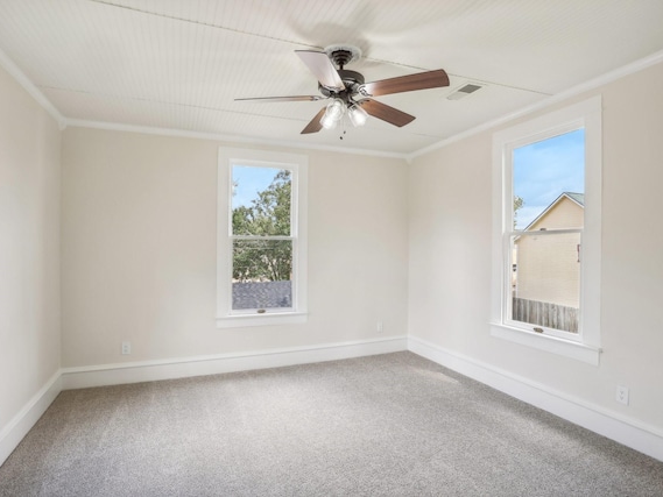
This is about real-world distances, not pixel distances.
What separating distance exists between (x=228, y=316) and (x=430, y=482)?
2603mm

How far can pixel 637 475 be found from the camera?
2312 mm

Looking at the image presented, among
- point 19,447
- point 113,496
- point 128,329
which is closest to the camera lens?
point 113,496

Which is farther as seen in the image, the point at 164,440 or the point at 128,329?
the point at 128,329

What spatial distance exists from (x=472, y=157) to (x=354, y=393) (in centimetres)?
257

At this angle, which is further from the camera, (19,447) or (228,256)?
(228,256)

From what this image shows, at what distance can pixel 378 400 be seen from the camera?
341cm

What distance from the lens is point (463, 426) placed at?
2942mm

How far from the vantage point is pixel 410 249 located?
16.4ft

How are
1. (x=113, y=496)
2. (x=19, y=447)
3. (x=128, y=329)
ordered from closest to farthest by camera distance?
(x=113, y=496) < (x=19, y=447) < (x=128, y=329)

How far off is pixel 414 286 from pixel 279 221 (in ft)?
6.12

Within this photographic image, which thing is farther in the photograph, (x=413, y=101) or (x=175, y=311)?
(x=175, y=311)

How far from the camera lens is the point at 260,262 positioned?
14.3ft

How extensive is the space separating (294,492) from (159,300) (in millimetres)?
2469

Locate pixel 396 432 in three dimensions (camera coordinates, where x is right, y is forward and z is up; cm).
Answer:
(47, 284, -132)

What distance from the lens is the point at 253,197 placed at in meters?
4.36

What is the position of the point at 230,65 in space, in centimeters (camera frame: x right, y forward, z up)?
(-67, 258, 120)

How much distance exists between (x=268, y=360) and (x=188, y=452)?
1778mm

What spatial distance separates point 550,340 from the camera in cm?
318

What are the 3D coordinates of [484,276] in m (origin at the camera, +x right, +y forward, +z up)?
(1.49, 3.87, -0.27)

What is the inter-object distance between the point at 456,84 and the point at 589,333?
2.06m

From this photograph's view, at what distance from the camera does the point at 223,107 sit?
3.34 m

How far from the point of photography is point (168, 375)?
391 cm
